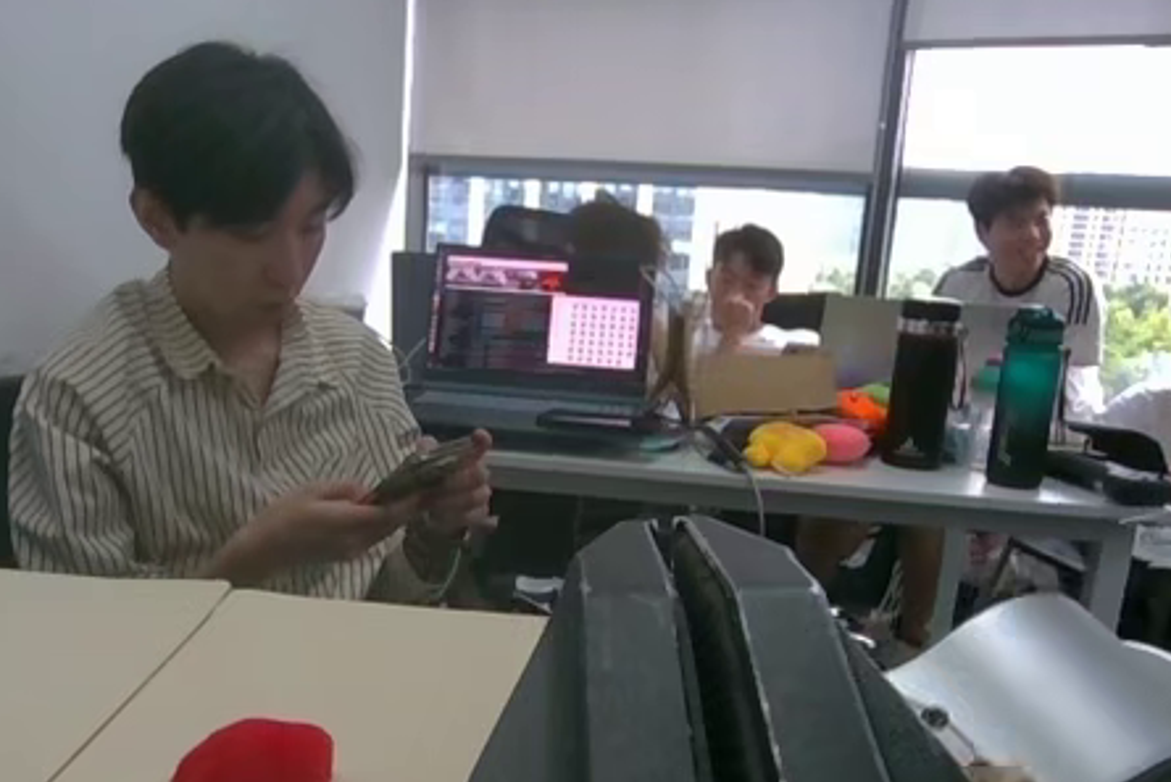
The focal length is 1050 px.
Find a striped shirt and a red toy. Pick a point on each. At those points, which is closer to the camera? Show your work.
Striped shirt: pixel (146, 456), depth ~ 97.2 cm
Red toy: pixel (256, 775), depth ~ 46.4 cm
Depths: 46.4 < 97.2
Answer: red toy
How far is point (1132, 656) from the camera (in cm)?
23.7
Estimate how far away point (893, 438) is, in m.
1.366
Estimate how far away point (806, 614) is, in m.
0.075
